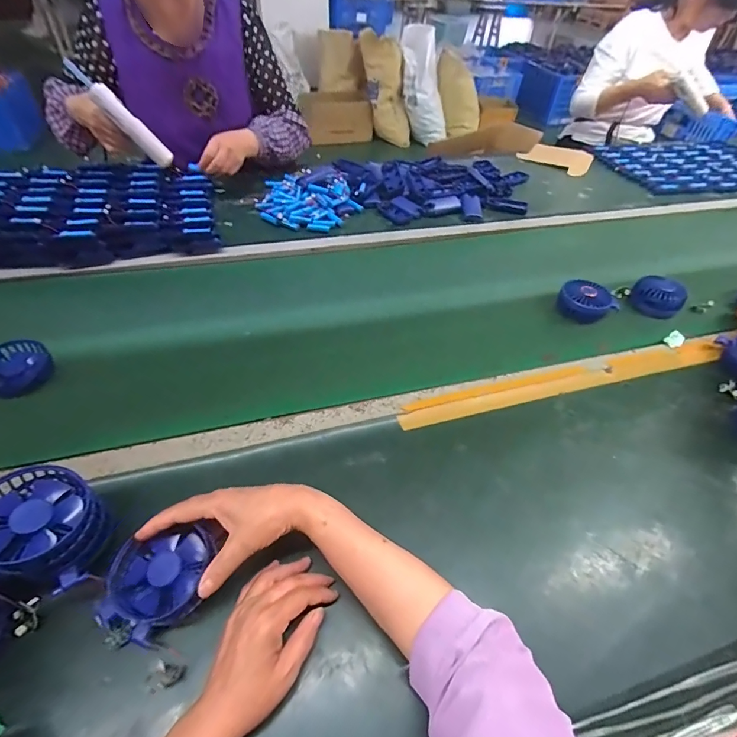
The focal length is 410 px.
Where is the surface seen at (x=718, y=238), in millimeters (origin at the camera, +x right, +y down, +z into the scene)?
(796, -296, 921)

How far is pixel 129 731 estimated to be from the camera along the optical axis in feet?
1.179

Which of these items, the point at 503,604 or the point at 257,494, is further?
the point at 503,604

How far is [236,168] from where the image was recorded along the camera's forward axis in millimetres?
921

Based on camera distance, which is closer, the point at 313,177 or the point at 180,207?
the point at 180,207

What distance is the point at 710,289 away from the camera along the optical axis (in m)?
0.801

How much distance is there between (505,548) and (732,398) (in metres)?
0.431

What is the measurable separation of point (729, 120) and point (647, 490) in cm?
155.2

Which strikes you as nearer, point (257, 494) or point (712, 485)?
point (257, 494)

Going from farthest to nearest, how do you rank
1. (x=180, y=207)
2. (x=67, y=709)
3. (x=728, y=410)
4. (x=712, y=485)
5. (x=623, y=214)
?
(x=623, y=214), (x=180, y=207), (x=728, y=410), (x=712, y=485), (x=67, y=709)

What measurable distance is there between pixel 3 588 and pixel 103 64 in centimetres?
107.1

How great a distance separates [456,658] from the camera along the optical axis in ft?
1.062

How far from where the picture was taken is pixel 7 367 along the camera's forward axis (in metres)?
0.591

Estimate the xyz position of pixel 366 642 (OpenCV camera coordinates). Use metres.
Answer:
(-0.002, 0.274, 0.405)

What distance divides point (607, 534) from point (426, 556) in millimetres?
212

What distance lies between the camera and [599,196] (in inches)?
39.83

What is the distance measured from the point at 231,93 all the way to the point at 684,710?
1.279 metres

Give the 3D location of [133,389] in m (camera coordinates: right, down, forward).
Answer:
(-0.360, 0.032, 0.622)

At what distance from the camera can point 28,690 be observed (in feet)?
1.152

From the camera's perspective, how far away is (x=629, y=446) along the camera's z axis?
0.544 meters

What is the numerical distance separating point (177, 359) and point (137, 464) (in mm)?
193

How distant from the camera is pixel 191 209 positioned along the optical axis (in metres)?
0.845

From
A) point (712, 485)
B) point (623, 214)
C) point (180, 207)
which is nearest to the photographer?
point (712, 485)
